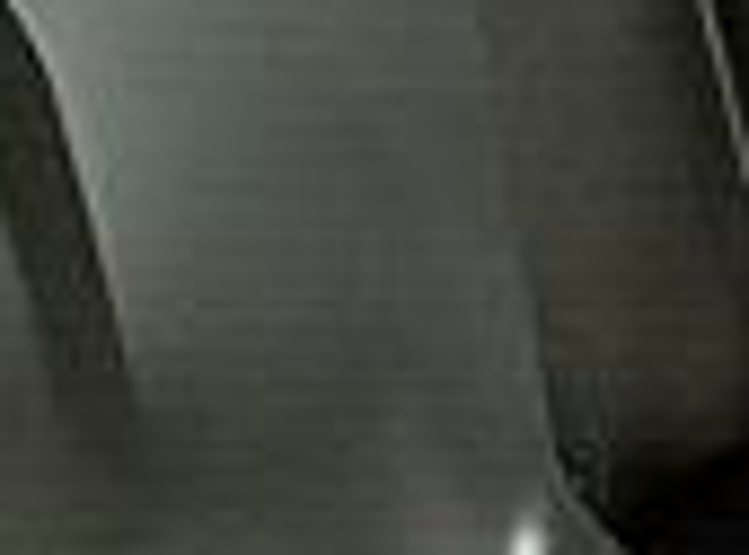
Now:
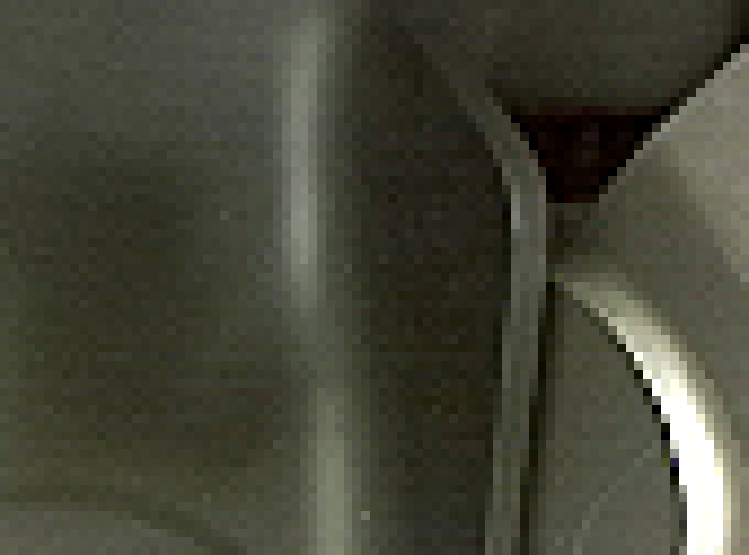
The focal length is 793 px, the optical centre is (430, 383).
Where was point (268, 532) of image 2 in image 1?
out of view
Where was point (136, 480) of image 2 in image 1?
out of view
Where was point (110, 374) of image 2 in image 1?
out of view
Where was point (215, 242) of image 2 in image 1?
out of view
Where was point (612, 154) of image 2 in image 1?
[702, 499]
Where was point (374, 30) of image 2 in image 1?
[563, 551]
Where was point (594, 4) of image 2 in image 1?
[671, 397]
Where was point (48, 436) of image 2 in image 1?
out of view
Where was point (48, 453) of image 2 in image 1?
out of view
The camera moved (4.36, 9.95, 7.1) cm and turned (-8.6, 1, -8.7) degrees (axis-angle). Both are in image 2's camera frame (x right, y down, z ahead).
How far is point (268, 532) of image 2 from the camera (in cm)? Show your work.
Match in image 1: out of view, so can't triangulate
Depth ≈ 21.3 cm
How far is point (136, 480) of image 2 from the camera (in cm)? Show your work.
Match in image 1: out of view, so can't triangulate
Depth ≈ 18.7 cm
